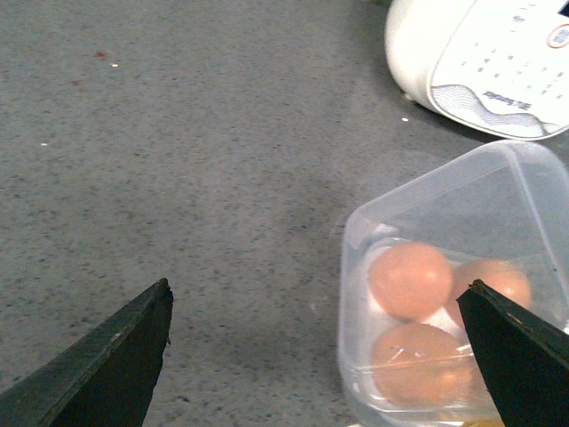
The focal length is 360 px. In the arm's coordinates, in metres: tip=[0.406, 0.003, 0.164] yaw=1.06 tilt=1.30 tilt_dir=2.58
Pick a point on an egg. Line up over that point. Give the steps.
Egg: pixel (410, 277)
Where the gripper would land: (257, 410)
Error right in the picture ≈ 0.065 m
Error up in the picture ≈ 0.048 m
Picture right, in the arm's axes = (cos(yaw), sin(yaw)) = (cos(1.06), sin(1.06)) = (0.489, 0.872)
Picture up, in the arm's axes = (-sin(yaw), cos(yaw)) = (-0.872, 0.489)
Move = error right × picture right + error up × picture up = 0.065 × (0.489, 0.872) + 0.048 × (-0.872, 0.489) = (-0.010, 0.080) m
Goal = tip + move = (0.406, 0.003) + (-0.010, 0.080) = (0.396, 0.083) m
Length of the move = √((-0.010)² + 0.080²) = 0.081 m
Already lined up (within 0.02 m)? 0.081 ≥ 0.02, so no
